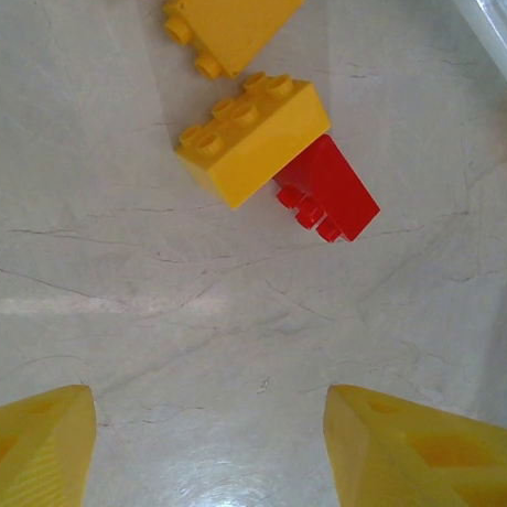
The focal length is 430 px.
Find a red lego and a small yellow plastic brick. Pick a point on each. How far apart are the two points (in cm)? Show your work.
Red lego: pixel (319, 182), depth ≈ 16.4 cm
Small yellow plastic brick: pixel (258, 131), depth ≈ 14.5 cm
Gap across the image ≈ 2.9 cm
Depth gap = 16.4 - 14.5 = 1.9 cm
Straight-line distance = √(gap across the image² + depth gap²) = √(2.9² + 1.9²) = 3.5 cm
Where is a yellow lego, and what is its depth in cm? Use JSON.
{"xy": [226, 17], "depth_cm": 14.2}
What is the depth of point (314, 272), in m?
0.23
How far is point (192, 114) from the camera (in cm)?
16.6
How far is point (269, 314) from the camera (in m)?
0.22
